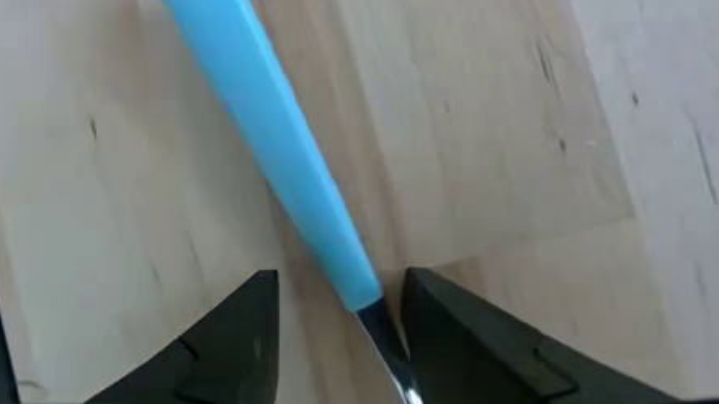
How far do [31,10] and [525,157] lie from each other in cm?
10.9

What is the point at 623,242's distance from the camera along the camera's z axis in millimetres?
104

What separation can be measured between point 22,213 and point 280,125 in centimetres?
6.6

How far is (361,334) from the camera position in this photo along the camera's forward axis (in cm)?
10.7

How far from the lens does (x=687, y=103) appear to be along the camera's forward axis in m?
0.10

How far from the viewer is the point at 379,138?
10.6cm

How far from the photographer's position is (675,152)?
0.10 m

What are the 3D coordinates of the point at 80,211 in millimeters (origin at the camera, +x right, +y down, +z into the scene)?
(-61, 2, 111)

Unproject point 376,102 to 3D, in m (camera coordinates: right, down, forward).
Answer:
(0.003, -0.020, 0.106)

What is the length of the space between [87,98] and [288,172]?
5.1cm

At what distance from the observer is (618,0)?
103 millimetres

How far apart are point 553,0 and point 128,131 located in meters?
0.09

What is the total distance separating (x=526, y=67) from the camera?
10.4 centimetres

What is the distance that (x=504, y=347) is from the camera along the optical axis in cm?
7.3

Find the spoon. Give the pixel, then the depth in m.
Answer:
[272, 146], 0.096 m
